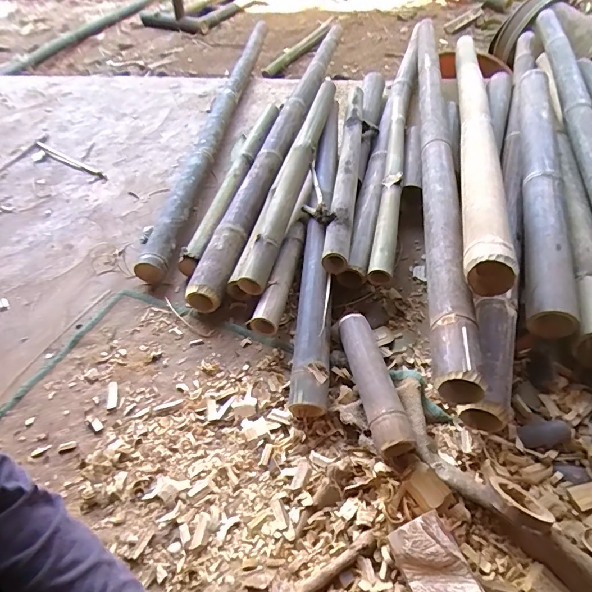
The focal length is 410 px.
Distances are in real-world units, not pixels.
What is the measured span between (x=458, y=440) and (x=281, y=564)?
281 millimetres

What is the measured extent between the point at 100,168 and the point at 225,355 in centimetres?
71.3

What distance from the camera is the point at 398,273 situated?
813mm

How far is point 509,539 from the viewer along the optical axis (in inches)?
19.56

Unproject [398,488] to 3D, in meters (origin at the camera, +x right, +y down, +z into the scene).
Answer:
(0.130, 0.244, 0.526)

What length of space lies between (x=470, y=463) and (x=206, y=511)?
1.168 feet

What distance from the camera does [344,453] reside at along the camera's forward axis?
1.888 ft

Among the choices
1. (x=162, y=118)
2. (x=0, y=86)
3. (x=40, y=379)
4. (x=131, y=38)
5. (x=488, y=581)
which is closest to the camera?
(x=488, y=581)

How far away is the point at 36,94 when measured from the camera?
4.609 feet

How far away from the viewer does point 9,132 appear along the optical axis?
47.96 inches

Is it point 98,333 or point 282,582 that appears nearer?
point 282,582

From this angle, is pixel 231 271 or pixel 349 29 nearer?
pixel 231 271

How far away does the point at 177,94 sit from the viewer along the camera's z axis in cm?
139.4

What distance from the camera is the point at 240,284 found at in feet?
2.361

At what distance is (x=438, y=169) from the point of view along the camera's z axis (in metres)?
0.789

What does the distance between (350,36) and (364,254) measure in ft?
6.100

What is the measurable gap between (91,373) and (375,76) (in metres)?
1.147

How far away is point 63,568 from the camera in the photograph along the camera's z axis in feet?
0.972

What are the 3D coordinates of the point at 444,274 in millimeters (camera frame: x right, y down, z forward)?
(211, -31, 591)

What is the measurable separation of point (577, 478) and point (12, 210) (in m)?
1.248

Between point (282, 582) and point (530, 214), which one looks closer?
point (282, 582)

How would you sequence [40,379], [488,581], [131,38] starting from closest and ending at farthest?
[488,581]
[40,379]
[131,38]

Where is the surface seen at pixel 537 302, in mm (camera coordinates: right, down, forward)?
(361, 10, 621)
